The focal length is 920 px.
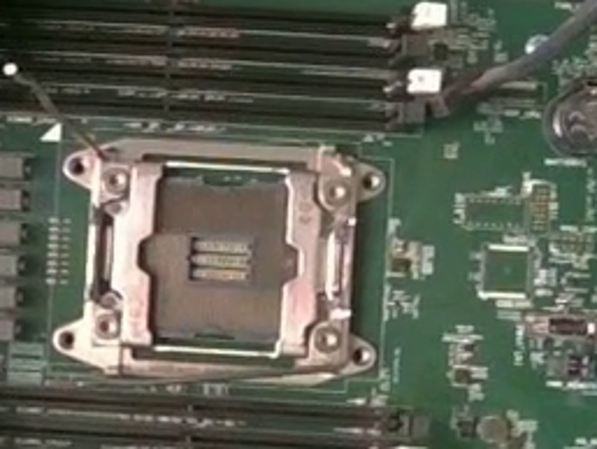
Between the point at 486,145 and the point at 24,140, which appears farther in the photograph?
the point at 486,145

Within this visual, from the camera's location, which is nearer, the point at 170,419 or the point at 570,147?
the point at 170,419

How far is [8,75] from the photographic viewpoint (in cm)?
29.2

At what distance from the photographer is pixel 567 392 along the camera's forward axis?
1.017ft

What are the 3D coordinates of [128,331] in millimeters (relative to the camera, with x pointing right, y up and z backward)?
(-54, -34, -287)

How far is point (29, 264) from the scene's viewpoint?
0.29m

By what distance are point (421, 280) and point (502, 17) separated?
0.295ft

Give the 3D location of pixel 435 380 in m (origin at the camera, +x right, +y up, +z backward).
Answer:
(0.044, -0.051, -0.305)

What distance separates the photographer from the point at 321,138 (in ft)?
1.00

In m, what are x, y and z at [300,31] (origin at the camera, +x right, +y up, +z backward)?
(0.000, 0.062, -0.305)

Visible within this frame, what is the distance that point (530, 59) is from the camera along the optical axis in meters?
0.27

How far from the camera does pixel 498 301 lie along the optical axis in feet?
1.01

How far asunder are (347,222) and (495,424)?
8.1 centimetres

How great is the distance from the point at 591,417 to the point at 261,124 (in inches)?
5.64

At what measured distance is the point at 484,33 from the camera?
1.036 feet

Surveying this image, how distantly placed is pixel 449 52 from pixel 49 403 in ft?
0.57

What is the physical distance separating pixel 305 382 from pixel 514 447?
0.07 m

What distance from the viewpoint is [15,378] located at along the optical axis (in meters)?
0.29

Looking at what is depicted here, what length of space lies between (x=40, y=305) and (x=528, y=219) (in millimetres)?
161

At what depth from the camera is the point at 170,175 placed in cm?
29.6

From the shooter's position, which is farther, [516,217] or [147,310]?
[516,217]
